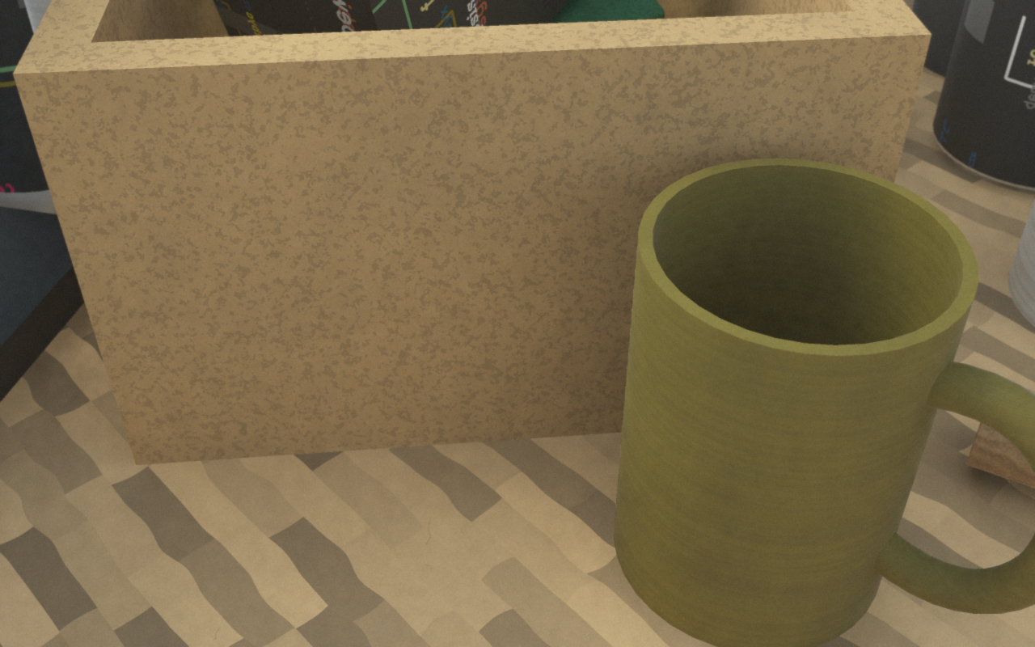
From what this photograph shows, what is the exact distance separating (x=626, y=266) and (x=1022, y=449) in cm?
10.5

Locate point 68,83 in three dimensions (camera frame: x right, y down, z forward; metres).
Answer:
(-0.096, -0.051, 0.241)

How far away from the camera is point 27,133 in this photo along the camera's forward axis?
1.248ft

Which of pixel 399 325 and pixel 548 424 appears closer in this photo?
pixel 399 325

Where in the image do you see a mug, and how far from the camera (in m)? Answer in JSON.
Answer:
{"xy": [790, 429], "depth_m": 0.221}

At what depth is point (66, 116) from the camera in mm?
246

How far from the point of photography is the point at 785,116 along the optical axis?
26.3 cm

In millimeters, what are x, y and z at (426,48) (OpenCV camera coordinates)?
(-20, -60, 247)

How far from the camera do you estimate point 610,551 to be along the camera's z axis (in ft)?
0.958

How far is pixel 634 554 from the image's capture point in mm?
275

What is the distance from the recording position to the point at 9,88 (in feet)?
1.211

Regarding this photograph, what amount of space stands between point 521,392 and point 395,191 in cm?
7.4

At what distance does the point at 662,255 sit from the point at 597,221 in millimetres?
26

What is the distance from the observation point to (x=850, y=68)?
256 millimetres

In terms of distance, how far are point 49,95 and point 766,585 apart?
18.9 centimetres

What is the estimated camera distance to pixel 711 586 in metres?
0.258

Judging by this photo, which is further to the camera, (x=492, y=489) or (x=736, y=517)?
(x=492, y=489)

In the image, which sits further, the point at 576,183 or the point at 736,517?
the point at 576,183
